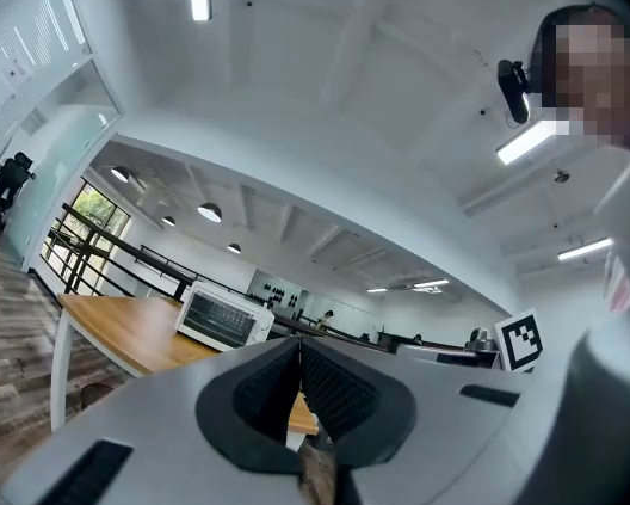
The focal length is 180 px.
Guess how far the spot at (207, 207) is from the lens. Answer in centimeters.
305.4 cm

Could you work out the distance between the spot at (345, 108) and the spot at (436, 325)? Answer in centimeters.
666.9 cm

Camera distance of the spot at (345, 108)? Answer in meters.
2.203 m

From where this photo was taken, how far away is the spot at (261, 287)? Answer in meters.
6.353 m

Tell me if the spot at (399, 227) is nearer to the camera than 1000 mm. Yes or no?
no

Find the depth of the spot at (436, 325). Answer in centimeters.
538.4 cm

